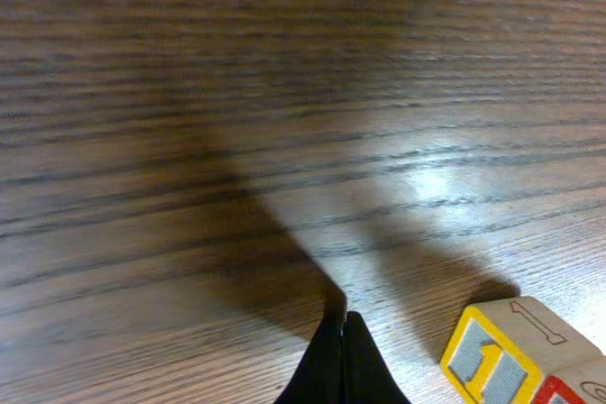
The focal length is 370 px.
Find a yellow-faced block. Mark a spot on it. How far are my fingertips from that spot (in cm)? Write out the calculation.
Where the fingertips would meet: pixel (341, 332), depth: about 9.5 cm
Yellow-faced block: pixel (513, 342), depth: about 10.2 cm
Ahead = object depth - fingertip depth = 10.2 - 9.5 = 0.7 cm
Right of the fingertips: about 4.8 cm
Down from the fingertips: about 0.6 cm
Straight-line distance = sqrt(ahead^2 + right^2 + down^2) = sqrt(0.7^2 + 4.8^2 + 0.6^2) = 4.9 cm
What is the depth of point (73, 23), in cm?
5.0
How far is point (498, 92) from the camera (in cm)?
8.8
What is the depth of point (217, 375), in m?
0.09
